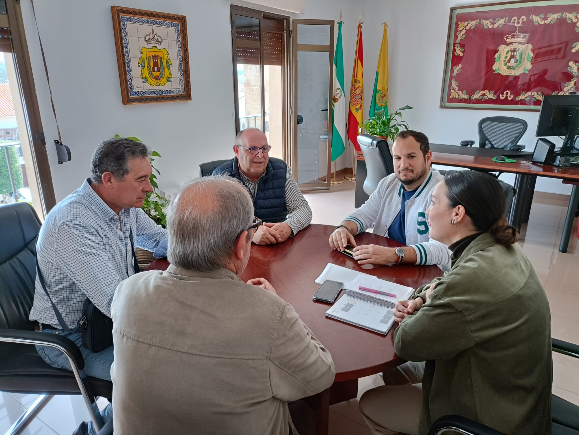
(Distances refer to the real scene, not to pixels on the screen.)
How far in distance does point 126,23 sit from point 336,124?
3.23 meters

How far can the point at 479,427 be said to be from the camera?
0.97 meters

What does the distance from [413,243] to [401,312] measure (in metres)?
0.83

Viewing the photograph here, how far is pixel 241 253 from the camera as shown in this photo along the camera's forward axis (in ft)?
3.04

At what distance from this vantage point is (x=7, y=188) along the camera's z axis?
2.86m

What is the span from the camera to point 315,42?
5.15 m

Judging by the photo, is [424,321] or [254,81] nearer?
[424,321]

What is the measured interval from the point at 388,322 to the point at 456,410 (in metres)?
0.30

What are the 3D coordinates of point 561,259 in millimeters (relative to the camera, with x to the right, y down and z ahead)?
(2358, 363, 3434)

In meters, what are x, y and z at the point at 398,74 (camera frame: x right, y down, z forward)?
(1.61, -2.11, 5.84)

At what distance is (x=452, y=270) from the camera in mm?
1107

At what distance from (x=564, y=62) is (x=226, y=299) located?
221 inches

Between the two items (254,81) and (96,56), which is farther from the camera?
(254,81)

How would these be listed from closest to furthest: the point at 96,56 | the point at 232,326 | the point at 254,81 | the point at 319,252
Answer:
the point at 232,326
the point at 319,252
the point at 96,56
the point at 254,81

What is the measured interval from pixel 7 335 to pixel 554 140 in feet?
19.4

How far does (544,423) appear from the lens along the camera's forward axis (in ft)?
3.64

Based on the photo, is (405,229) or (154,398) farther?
(405,229)

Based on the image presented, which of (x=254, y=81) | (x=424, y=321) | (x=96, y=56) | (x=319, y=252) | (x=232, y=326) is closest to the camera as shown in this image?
(x=232, y=326)

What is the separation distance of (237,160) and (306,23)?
339cm

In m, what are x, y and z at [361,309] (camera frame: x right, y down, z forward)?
(0.24, 0.31, 1.33)

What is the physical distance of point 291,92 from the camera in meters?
5.10

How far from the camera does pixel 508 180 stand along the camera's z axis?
5.45 meters

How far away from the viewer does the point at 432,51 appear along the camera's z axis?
18.1ft
